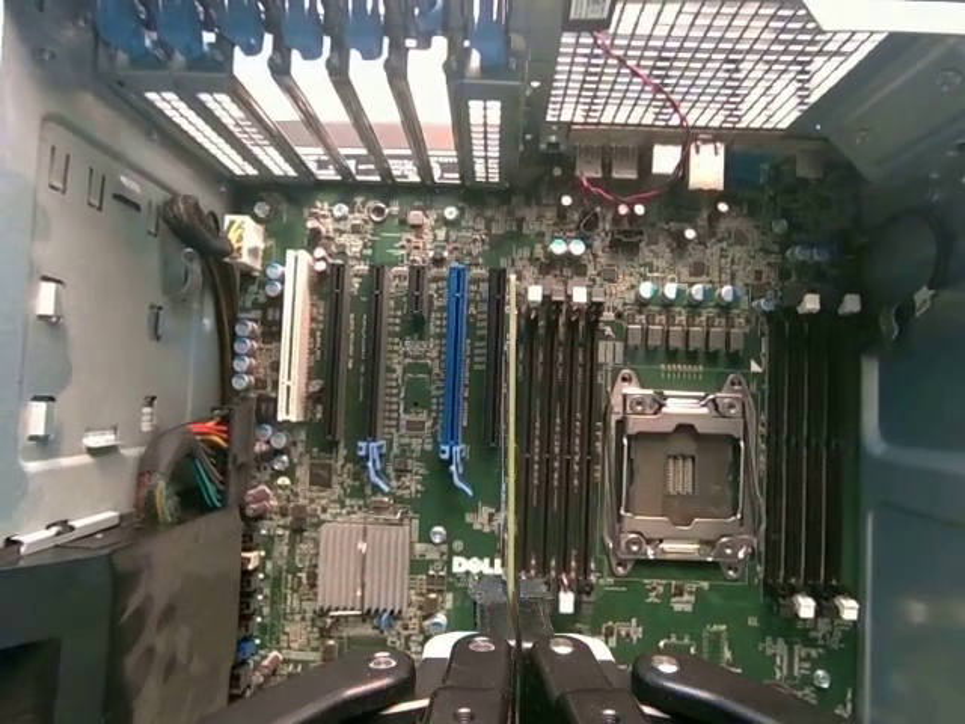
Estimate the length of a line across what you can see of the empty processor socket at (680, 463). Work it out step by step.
Real span ≈ 8.4 cm
Opposite edges: (678, 560), (683, 391)
Apparent span = √((683 − 678)² + (560 − 391)²) = 169 px
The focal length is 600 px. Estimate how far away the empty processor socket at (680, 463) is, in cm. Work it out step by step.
Distance from the camera = focal length × real span / apparent span = 600 × 8.4 / 169 = 29.8 cm
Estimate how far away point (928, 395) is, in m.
0.261
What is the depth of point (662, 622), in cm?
29.8
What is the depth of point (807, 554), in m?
0.295
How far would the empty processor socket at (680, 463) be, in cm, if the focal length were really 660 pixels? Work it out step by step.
Distance from the camera = focal length × real span / apparent span = 660 × 8.4 / 169 = 32.8 cm
